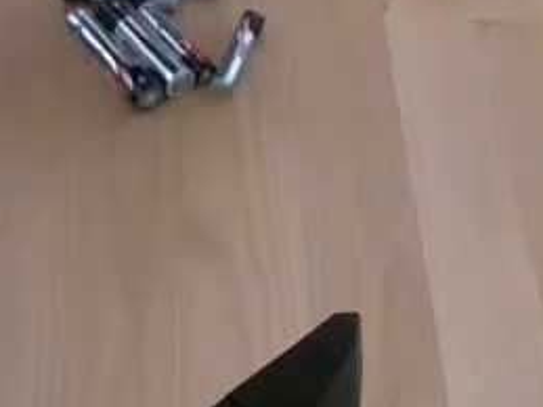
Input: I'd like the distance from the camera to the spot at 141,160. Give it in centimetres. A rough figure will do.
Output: Roughly 28 cm.
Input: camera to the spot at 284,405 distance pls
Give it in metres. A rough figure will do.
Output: Roughly 0.07 m.
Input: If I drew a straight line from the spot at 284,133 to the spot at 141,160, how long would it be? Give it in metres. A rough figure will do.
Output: Roughly 0.06 m.
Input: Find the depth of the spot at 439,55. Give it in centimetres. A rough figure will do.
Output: Roughly 32 cm.
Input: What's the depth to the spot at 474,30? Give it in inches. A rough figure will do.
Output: Roughly 13 in.
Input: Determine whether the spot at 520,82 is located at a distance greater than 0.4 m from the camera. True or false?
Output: False.
